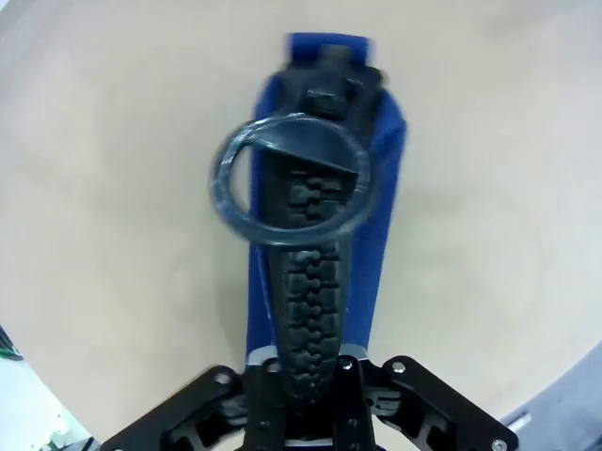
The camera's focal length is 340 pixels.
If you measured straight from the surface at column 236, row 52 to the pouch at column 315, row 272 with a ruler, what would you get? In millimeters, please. About 141 millimeters.
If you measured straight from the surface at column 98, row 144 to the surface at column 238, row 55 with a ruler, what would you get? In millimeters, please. About 100 millimeters.
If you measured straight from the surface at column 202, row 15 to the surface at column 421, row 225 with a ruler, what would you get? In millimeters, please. About 173 millimeters.
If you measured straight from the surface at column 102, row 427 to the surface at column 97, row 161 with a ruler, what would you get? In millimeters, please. About 234 millimeters.
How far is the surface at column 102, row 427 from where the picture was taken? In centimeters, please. About 24 centimeters.
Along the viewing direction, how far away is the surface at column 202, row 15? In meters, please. About 0.16 meters.
